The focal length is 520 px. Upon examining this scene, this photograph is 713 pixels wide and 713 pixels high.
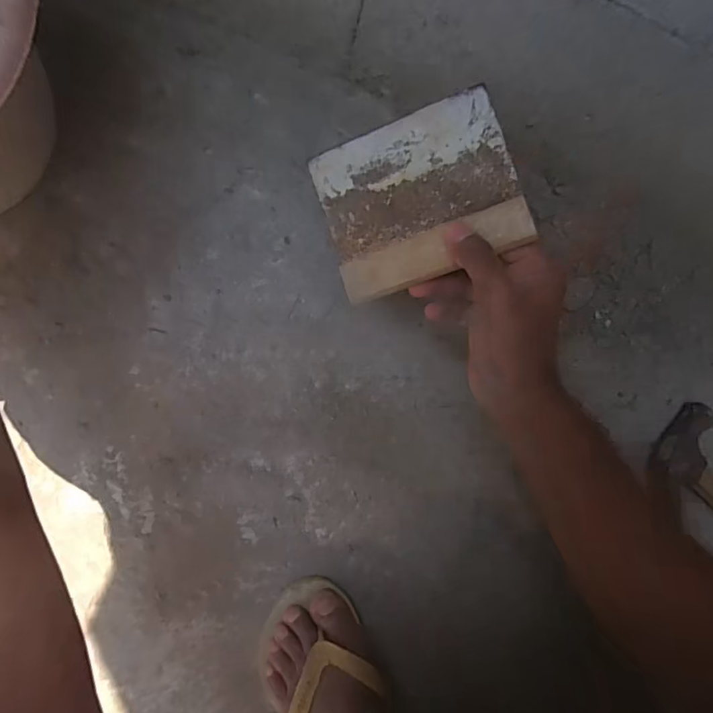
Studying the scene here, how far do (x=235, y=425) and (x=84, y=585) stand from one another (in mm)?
189

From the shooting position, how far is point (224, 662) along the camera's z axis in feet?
1.573

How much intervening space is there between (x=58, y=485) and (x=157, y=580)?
0.404ft

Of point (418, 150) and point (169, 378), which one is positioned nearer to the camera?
point (418, 150)

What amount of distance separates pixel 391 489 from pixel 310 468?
81 millimetres

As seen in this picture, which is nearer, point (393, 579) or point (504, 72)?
point (504, 72)

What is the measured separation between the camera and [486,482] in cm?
51.7

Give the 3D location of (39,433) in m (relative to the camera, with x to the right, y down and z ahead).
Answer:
(-0.282, 0.068, 0.460)

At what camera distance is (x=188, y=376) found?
1.570 feet

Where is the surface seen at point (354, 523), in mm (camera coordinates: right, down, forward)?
(-2, 161, 499)

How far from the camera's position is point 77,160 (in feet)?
1.491

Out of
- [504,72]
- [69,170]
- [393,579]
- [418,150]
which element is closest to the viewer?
[418,150]

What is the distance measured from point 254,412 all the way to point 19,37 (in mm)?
319

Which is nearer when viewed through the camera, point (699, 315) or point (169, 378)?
point (169, 378)

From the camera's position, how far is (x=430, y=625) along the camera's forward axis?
49.5 centimetres

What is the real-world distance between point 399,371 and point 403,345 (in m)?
0.026

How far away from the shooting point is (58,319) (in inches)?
18.18

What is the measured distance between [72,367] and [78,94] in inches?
9.47

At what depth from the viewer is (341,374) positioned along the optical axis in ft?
1.639

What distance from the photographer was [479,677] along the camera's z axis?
18.75 inches

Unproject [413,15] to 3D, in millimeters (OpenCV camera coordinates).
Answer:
(41, -249, 378)

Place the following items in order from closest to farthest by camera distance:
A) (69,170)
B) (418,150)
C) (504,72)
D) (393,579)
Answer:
(418,150), (504,72), (69,170), (393,579)

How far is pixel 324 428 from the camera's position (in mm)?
496
